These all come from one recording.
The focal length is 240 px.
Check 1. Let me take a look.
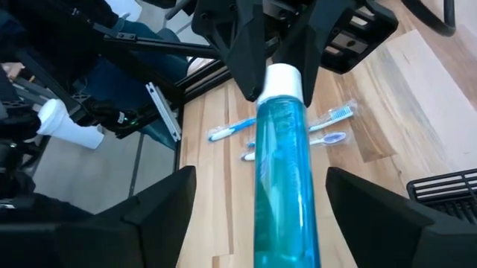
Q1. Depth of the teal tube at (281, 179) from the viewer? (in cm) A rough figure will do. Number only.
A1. 9

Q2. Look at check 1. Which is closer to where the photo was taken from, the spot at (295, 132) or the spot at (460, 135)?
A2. spot at (295, 132)

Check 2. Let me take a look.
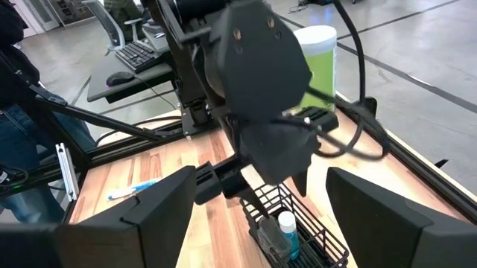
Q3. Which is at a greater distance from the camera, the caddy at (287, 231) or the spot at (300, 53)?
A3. caddy at (287, 231)

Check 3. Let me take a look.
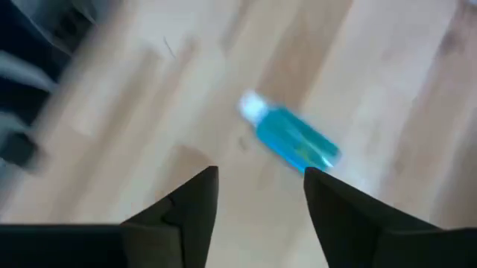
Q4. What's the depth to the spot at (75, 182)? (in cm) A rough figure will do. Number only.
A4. 24

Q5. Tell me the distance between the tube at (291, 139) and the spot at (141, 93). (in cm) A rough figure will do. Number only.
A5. 15

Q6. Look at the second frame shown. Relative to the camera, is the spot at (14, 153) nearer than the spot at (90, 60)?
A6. yes

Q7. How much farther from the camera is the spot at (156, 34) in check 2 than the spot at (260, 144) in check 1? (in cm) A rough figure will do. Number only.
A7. 105

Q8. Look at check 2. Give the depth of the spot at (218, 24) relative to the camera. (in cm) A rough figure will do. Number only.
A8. 17

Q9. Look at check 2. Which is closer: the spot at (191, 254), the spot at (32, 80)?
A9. spot at (191, 254)

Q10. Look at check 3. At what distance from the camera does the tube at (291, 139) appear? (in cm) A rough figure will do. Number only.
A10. 20

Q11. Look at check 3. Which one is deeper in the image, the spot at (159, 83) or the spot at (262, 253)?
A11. spot at (159, 83)

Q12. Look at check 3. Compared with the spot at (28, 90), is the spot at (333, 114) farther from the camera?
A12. no

